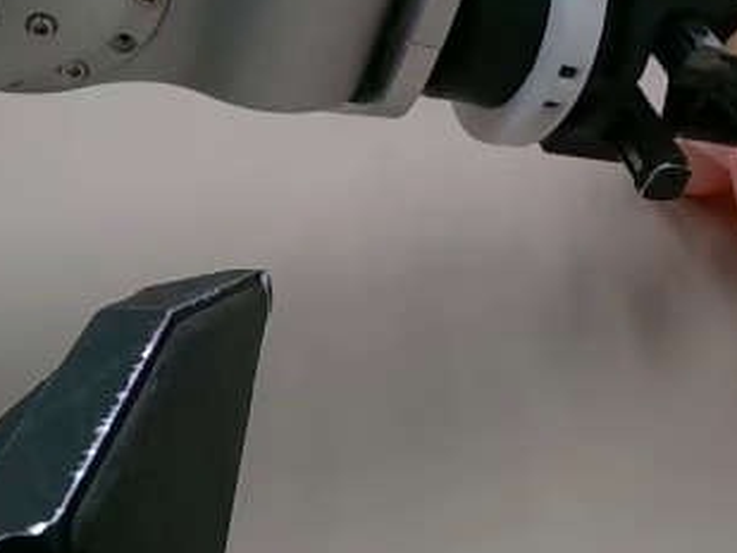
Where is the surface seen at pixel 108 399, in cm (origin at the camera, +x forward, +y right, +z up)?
(7.0, -1.8, -0.9)

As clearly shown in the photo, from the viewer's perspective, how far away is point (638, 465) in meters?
0.238

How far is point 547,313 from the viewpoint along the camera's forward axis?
280 mm

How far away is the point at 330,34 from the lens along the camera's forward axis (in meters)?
0.205

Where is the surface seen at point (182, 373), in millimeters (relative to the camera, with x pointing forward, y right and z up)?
(77, -15, -8)

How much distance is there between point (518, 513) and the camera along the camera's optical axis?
22.8 centimetres

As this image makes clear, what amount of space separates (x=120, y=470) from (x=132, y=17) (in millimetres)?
146

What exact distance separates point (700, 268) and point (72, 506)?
0.264 meters

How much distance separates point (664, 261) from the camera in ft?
0.975

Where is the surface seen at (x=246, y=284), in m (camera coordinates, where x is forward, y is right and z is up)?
(0.097, -0.012, -0.001)

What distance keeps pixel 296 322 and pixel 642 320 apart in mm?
103

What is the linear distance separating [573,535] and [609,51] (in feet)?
0.391

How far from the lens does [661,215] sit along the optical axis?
314 mm

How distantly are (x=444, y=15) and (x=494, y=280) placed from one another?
0.339 feet

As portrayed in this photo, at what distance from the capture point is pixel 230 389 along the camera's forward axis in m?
0.091

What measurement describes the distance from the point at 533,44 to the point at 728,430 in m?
0.116

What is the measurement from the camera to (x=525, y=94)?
22.7 cm

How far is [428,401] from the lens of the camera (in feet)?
0.837
